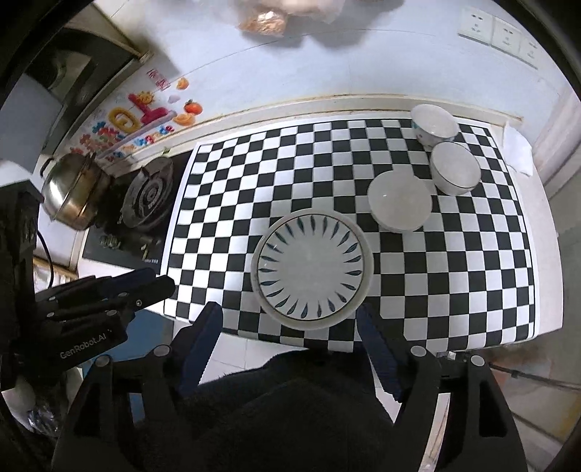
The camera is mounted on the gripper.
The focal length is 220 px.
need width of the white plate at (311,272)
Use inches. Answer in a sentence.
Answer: From the image, the width of the white plate at (311,272) is estimated at 7.9in.
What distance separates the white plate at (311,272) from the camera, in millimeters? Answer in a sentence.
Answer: Along the camera's viewing axis, the white plate at (311,272) is 382mm out.
